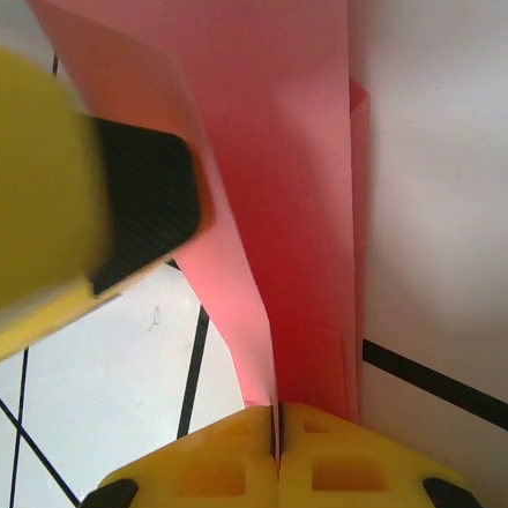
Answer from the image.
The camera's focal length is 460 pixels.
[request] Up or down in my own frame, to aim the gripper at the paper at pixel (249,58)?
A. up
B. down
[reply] A
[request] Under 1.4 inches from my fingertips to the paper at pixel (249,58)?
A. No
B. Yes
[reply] A
